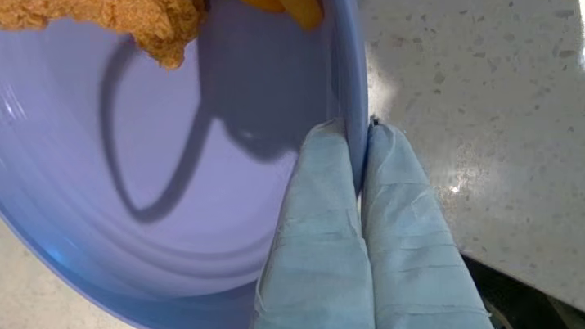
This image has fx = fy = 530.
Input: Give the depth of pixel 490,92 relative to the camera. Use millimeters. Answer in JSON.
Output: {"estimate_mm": 205}
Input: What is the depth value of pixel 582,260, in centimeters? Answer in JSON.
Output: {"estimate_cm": 22.6}
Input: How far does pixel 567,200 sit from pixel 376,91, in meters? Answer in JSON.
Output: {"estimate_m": 0.090}
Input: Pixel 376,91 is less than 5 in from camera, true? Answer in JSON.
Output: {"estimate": false}
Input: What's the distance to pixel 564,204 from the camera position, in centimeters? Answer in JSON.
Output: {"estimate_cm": 21.6}
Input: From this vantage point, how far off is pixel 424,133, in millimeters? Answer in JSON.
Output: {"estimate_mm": 223}
